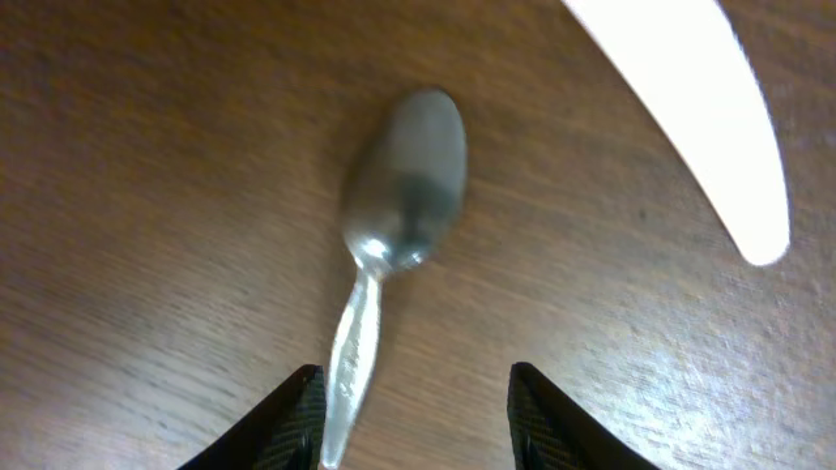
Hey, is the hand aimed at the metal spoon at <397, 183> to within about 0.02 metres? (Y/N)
N

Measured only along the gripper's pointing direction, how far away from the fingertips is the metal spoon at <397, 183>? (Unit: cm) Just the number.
2.3

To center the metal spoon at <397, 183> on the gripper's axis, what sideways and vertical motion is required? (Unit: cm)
0.4 left / 4.0 up

